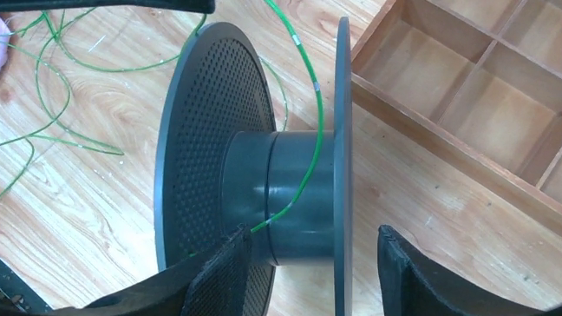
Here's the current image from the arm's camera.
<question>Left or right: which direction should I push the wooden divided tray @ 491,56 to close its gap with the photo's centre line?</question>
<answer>Left.</answer>
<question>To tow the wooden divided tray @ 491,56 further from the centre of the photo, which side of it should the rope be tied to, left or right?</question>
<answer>Right.</answer>
